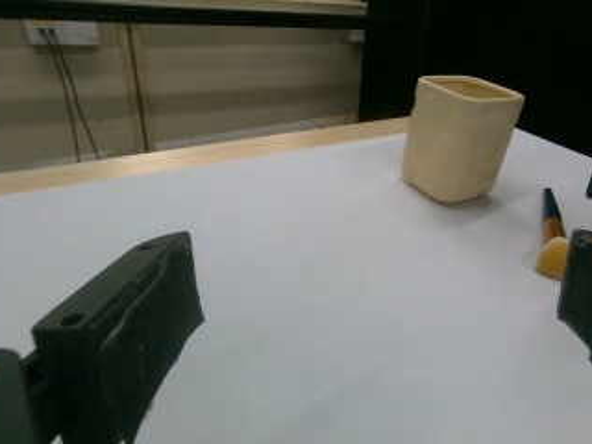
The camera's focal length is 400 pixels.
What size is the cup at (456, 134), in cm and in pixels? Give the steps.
True size ≈ 13.4 cm
Edge pixels: (435, 198), (475, 78)
Apparent size = √((475 − 435)² + (198 − 78)²) = 126 px
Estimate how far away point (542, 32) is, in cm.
98.4
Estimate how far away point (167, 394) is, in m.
0.201
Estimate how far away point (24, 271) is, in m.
0.263
